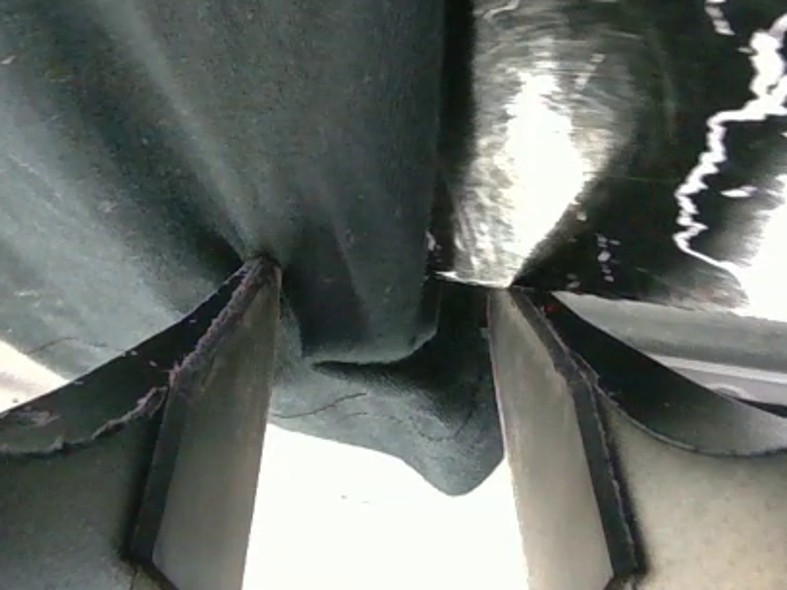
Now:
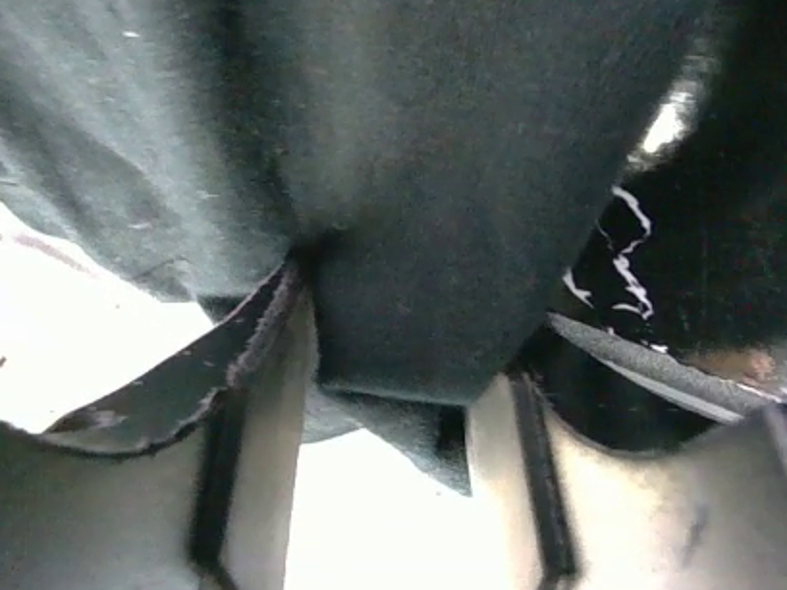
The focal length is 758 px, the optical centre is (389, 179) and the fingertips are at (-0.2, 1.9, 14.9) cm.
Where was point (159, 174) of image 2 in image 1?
[29, 238]
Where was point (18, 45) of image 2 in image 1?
out of view
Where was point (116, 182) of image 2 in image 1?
out of view
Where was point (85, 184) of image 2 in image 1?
out of view
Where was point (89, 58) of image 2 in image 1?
out of view
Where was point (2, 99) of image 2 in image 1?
out of view
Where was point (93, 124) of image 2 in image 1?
out of view
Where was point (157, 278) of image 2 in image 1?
[53, 354]
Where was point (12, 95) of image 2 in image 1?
out of view
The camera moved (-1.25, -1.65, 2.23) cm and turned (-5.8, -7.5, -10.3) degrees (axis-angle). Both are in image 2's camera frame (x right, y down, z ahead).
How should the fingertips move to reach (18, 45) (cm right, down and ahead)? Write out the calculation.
Match in image 1: out of view, so can't triangulate
Depth by eye ≈ 14.1 cm
Right of the camera = (x − centre x) × depth ÷ focal length = (18 − 389) × 14.1 ÷ 758 = -6.9 cm
Down from the camera = (y − centre y) × depth ÷ focal length = (45 − 179) × 14.1 ÷ 758 = -2.5 cm
From the fingertips = (right, down, depth) − fingertips = (-6.9, -2.5, 14.1) − (-0.2, 1.9, 14.9) = (-6.7, -4.4, -0.8) cm
Would the fingertips close on that exact spot? no
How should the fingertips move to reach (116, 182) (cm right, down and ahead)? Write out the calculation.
Match in image 1: out of view, so can't triangulate
Depth by eye ≈ 16.3 cm
Right of the camera = (x − centre x) × depth ÷ focal length = (116 − 389) × 16.3 ÷ 758 = -5.9 cm
Down from the camera = (y − centre y) × depth ÷ focal length = (182 − 179) × 16.3 ÷ 758 = 0.1 cm
From the fingertips = (right, down, depth) − fingertips = (-5.9, 0.1, 16.3) − (-0.2, 1.9, 14.9) = (-5.7, -1.8, 1.4) cm
Would the fingertips close on that exact spot? no
